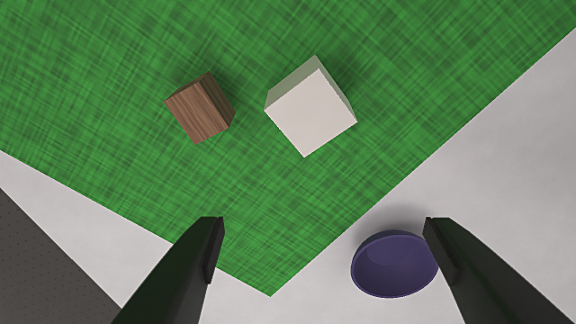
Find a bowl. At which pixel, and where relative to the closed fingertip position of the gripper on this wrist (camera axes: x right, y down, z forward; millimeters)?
(392, 265), offset (104, 92, 252)

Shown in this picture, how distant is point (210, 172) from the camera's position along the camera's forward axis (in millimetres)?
322

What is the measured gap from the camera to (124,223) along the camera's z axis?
35.6cm

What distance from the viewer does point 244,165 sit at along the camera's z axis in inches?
12.52

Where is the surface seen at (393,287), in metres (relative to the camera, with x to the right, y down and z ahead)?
(0.115, 0.137, 0.363)

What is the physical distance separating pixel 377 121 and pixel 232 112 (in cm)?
12.7

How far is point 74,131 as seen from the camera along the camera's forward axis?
11.99 inches

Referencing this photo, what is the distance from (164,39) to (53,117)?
130 millimetres

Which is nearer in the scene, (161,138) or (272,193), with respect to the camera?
(161,138)

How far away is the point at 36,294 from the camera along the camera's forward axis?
179.2cm

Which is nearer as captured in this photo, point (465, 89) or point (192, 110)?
point (192, 110)

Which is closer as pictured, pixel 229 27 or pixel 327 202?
pixel 229 27

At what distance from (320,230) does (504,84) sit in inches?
8.45

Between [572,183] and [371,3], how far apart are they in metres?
0.264

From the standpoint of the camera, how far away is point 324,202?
13.27 inches

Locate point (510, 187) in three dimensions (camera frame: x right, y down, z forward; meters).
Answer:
(0.217, 0.025, 0.325)

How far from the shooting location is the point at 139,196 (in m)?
0.338

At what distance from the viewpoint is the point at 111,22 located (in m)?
0.259

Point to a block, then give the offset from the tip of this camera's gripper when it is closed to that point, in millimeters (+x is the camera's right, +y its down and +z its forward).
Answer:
(309, 107), offset (2, -61, 119)
